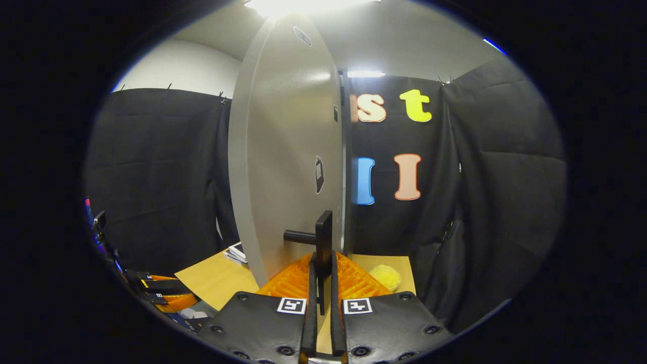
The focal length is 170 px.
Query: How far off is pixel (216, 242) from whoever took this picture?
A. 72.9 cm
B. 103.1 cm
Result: B. 103.1 cm
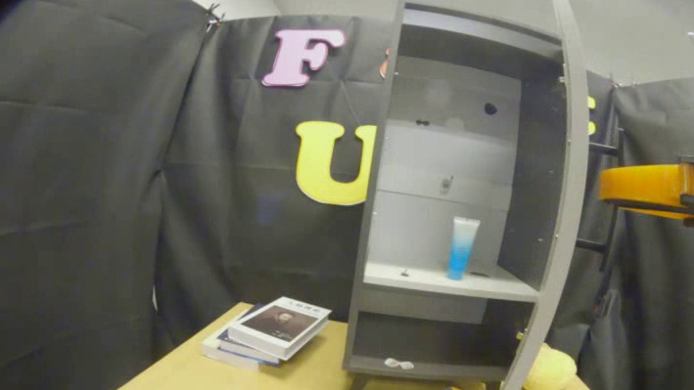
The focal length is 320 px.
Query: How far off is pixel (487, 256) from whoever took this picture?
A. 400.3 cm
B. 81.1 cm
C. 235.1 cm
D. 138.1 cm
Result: B. 81.1 cm
